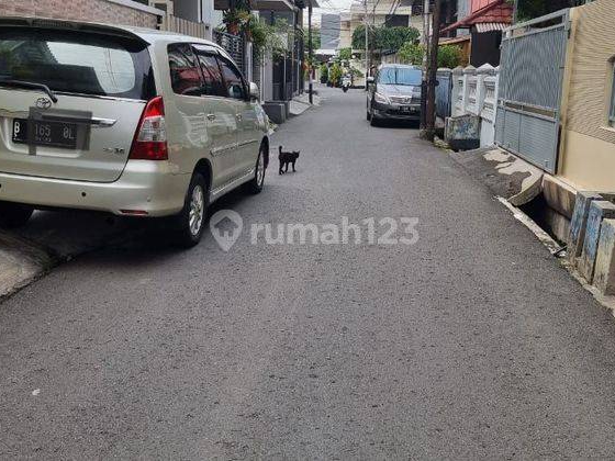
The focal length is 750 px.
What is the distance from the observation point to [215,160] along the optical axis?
779cm

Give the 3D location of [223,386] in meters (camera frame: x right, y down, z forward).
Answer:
(-0.47, 0.87, 4.19)

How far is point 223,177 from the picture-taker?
27.0 feet

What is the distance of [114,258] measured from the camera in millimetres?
6758

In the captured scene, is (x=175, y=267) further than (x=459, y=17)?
No

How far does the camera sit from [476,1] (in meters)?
34.8

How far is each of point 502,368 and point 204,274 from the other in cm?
280

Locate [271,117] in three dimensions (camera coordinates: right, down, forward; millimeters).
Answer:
(-1150, -3630, 24339)

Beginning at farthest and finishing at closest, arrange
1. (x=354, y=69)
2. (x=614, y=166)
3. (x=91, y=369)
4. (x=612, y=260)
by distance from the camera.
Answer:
1. (x=354, y=69)
2. (x=614, y=166)
3. (x=612, y=260)
4. (x=91, y=369)

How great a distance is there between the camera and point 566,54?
34.2ft

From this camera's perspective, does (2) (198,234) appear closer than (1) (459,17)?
Yes

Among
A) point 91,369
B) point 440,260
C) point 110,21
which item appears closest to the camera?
point 91,369

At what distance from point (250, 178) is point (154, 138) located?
3613 millimetres

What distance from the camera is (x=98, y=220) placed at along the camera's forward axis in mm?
7793

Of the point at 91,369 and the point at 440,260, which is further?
the point at 440,260

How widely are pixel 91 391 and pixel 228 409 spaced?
0.79m

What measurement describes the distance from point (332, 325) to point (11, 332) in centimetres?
213

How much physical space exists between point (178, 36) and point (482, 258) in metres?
3.66

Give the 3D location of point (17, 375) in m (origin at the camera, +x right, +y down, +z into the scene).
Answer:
(-1.65, 0.82, 4.29)

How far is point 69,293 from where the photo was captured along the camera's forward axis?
5.77 metres

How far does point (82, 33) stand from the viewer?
247 inches

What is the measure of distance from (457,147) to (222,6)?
1178 centimetres

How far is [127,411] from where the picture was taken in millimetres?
3891
